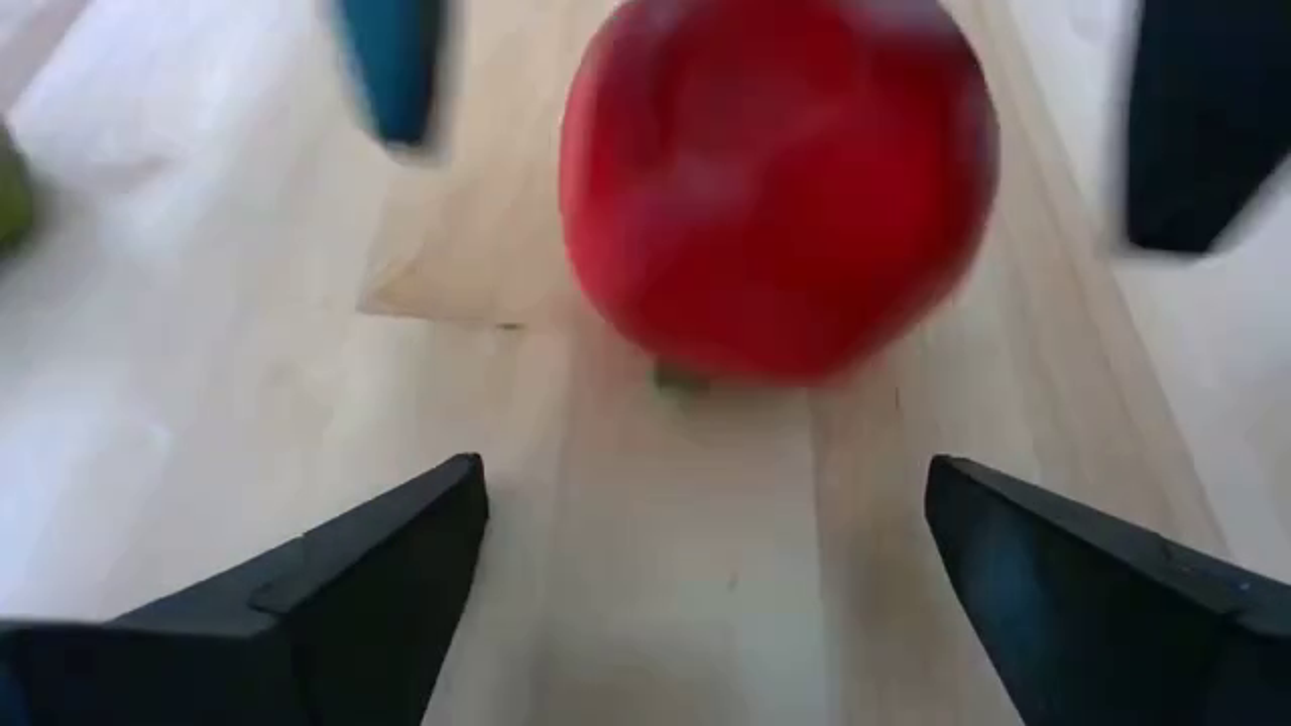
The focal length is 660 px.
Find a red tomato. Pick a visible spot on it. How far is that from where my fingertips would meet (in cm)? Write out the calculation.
Where the fingertips would meet: at (711, 484), depth ≈ 11.0 cm
Red tomato: at (777, 134), depth ≈ 8.0 cm
Ahead = object depth - fingertip depth = 8.0 - 11.0 = -3.0 cm
Right of the fingertips ≈ 0.5 cm
Down from the fingertips ≈ -4.8 cm
Total distance = √(ahead² + right² + down²) = √((-3.0)² + 0.5² + (-4.8)²) = 5.7 cm
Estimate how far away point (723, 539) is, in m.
0.112
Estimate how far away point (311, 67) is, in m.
0.159
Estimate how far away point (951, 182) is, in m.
0.082
